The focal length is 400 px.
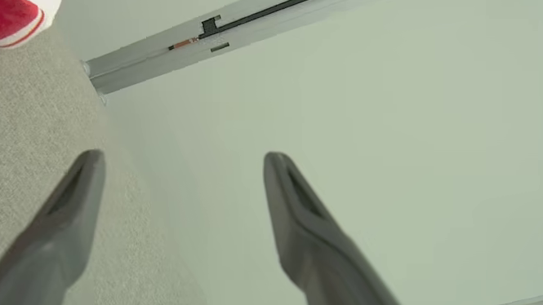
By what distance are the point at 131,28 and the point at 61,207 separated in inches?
26.33

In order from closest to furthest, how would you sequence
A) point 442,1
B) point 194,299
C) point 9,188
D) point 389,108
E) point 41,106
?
point 9,188 < point 41,106 < point 194,299 < point 442,1 < point 389,108

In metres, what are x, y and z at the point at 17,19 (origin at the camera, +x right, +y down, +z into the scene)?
(-0.117, -0.063, 0.164)

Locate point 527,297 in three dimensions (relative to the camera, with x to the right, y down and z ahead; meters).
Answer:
(0.667, 0.386, 1.234)

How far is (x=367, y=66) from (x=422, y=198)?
1.185 ft

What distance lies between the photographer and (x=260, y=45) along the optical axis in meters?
0.724

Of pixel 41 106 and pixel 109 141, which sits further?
pixel 109 141

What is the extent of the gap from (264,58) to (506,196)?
0.643 m

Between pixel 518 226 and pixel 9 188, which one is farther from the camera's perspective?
pixel 518 226

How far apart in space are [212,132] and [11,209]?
60.6cm

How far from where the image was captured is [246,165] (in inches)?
33.99

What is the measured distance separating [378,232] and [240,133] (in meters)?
0.432

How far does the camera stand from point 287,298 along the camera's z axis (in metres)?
1.124

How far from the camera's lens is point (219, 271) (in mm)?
1041

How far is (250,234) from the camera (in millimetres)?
978

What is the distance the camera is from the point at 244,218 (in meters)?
0.946

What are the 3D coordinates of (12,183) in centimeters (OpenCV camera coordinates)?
(-15.4, 1.9, 21.4)

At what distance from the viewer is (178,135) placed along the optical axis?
80.1cm

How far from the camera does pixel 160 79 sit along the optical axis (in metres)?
0.728

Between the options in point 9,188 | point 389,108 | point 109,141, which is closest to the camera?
point 9,188

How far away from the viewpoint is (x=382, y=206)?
980mm

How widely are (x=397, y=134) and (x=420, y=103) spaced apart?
0.072m

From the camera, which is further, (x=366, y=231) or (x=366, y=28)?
(x=366, y=231)
